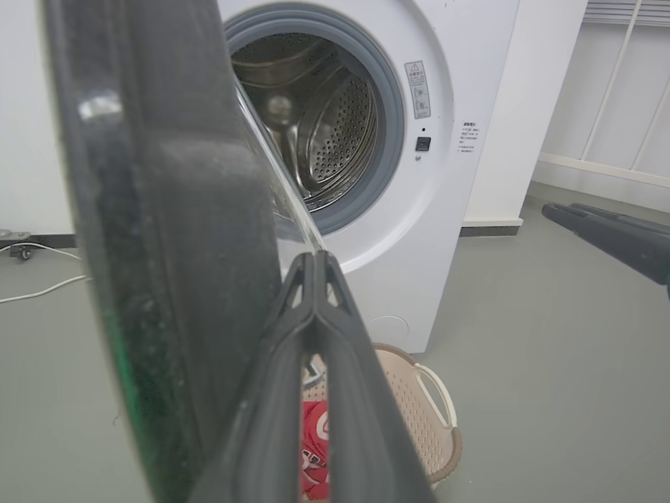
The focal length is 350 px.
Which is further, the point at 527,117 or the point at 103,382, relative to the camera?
the point at 527,117

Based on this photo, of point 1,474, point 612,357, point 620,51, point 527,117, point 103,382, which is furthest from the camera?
point 620,51

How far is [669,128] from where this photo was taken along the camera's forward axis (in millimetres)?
1425

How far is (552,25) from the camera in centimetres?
104.4

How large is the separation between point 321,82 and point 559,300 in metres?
0.922

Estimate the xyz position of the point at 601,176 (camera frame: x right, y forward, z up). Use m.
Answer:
(1.312, 1.707, 0.373)

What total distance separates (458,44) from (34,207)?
1244 mm

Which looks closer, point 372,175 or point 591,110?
point 372,175

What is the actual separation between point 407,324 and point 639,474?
0.469 metres

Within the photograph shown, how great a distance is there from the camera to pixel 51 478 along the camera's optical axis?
0.515 metres

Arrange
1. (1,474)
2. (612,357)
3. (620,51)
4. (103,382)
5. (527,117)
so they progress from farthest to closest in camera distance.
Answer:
(620,51), (527,117), (612,357), (103,382), (1,474)

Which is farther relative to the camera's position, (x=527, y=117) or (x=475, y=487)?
(x=527, y=117)

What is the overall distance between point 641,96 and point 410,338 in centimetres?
159.0

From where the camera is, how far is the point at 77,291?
91.6 centimetres

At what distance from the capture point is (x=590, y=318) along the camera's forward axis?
98.1 cm

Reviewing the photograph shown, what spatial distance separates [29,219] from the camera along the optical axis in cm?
103.0

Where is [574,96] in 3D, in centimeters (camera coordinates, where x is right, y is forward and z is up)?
(114.0, 163.0, 74.0)

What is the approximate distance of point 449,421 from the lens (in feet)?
1.623

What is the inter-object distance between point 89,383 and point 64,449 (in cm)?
14.0

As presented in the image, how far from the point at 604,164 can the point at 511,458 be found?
163.7 cm

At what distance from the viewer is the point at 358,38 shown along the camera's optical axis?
17.97 inches

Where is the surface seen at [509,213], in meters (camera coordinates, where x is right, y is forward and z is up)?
(0.689, 1.385, 0.151)

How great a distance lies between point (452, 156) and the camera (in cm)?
55.3
